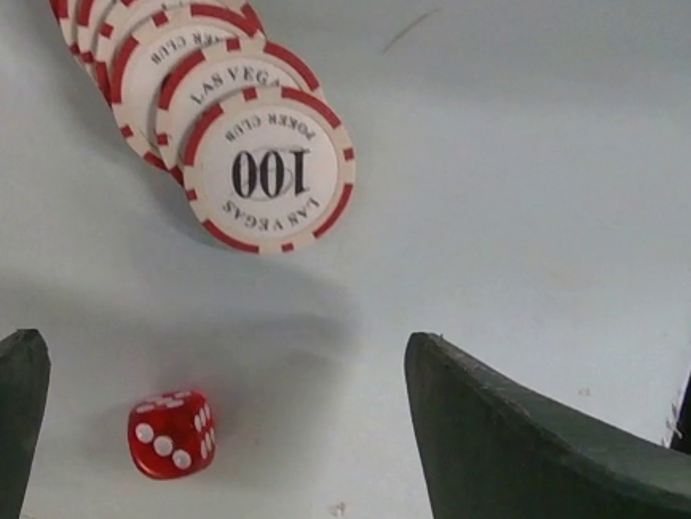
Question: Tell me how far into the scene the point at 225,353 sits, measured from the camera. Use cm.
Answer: About 17.2 cm from the camera.

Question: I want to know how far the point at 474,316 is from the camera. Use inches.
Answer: It's roughly 6.7 in from the lens.

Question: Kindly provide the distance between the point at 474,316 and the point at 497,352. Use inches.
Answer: approx 0.4 in

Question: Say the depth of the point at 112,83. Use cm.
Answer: 14.1 cm from the camera.

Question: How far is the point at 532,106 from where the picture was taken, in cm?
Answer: I'd estimate 16.5 cm.

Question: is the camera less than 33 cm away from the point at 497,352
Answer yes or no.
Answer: yes

